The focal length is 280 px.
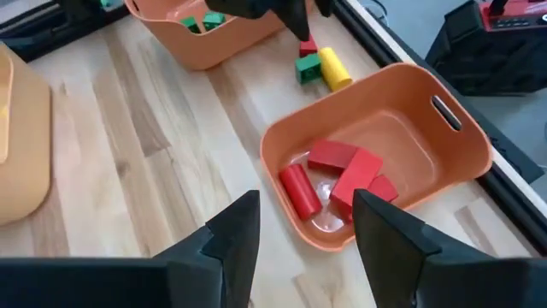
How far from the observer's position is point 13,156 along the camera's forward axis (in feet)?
1.10

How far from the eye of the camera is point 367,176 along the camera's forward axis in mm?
311

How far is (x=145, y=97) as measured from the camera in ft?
1.41

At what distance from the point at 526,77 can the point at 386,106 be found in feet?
3.94

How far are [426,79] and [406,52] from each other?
120 millimetres

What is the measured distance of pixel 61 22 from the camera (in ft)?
1.64

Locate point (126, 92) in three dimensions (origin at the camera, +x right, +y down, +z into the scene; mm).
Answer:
(-240, -101, 440)

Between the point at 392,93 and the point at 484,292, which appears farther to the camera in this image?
the point at 392,93

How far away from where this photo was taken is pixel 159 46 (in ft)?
1.53

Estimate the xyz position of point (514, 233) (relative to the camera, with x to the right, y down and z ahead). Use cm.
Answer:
(26.0, 8.5, 30.0)

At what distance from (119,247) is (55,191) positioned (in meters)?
0.14

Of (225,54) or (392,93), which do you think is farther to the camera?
(225,54)

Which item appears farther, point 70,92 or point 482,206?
point 70,92

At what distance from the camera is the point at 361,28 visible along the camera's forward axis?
0.41m

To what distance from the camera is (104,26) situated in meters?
0.50

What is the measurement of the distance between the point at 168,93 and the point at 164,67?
2.12 inches

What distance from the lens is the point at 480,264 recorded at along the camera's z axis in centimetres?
4.6

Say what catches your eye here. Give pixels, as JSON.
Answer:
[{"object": "red block", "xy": [308, 47]}]
